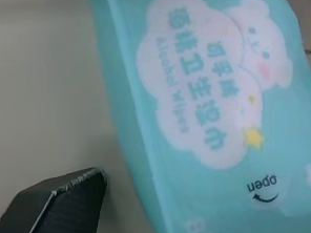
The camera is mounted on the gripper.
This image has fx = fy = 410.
the wipes near (216, 87) observed depth - 9 cm.
the spot at (188, 40) camera depth - 9 cm.
camera depth of the spot at (98, 24) - 11 cm.
measured depth of the spot at (110, 223) - 10 cm.
the spot at (301, 91) distance from lens - 9 cm.
